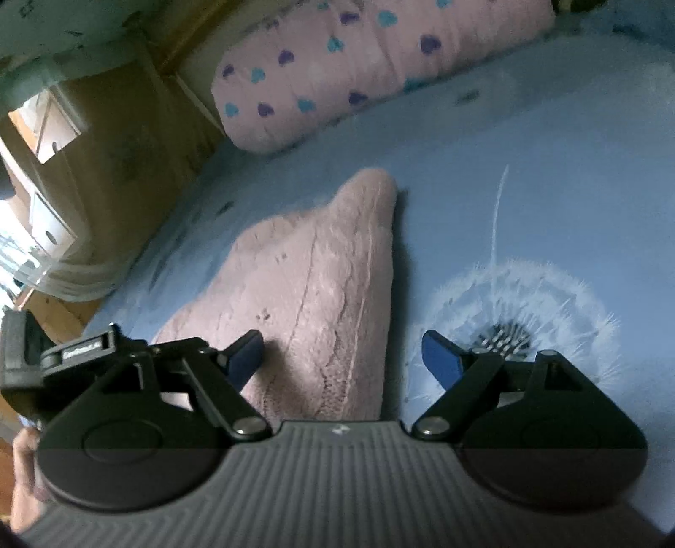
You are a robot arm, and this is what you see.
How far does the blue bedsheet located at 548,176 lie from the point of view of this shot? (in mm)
200 millimetres
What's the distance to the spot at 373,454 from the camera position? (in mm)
49 millimetres
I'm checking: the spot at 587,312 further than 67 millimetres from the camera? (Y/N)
Y
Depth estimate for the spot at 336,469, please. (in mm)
45 millimetres
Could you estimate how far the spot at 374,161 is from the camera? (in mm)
415 millimetres
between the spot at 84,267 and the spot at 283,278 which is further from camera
the spot at 84,267
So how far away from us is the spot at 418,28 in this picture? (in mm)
464 millimetres
